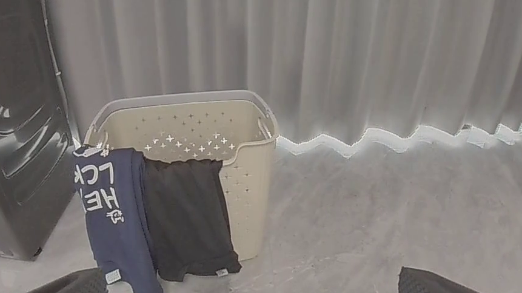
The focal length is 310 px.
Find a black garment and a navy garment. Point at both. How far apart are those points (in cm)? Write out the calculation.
Black garment: pixel (185, 202), depth ≈ 55.3 cm
Navy garment: pixel (108, 180), depth ≈ 51.5 cm
Gap in the image plane ≈ 13.7 cm
Depth gap = 55.3 - 51.5 = 3.8 cm
Distance = √(gap in the image plane² + depth gap²) = √(13.7² + 3.8²) = 14.2 cm
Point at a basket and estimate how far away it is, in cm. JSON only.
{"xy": [233, 128], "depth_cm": 81.8}
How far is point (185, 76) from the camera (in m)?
1.050
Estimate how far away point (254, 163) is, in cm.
59.5
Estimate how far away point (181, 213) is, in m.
0.555
